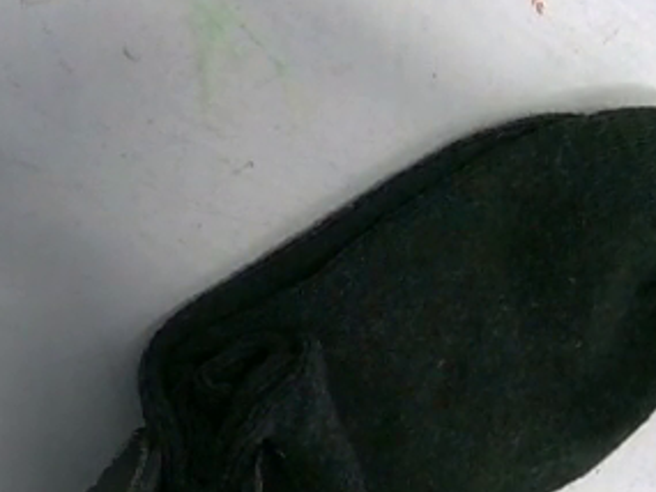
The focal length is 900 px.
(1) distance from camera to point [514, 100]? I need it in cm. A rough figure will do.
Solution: 17 cm or so.
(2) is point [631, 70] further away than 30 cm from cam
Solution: no
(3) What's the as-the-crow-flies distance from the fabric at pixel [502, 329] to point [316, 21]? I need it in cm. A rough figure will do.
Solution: 7 cm or so.
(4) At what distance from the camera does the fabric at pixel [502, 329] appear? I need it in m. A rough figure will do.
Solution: About 0.18 m from the camera.
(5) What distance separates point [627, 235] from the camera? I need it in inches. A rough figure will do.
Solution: Close to 8 in.
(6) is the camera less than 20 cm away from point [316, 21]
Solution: yes
